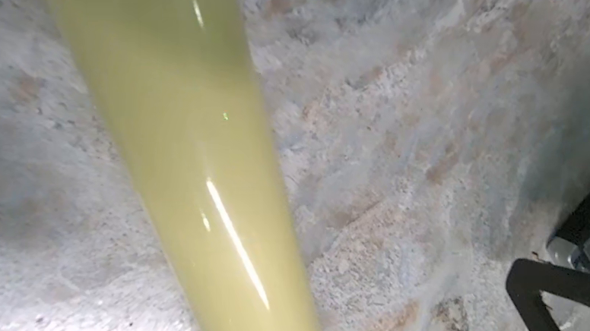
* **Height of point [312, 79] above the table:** 0.0 cm
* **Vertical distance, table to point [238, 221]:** 3.1 cm
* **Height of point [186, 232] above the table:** 2.8 cm
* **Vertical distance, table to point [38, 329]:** 0.0 cm
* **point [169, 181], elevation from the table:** 2.9 cm
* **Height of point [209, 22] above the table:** 3.2 cm
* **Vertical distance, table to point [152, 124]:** 2.9 cm
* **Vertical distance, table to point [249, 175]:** 3.1 cm
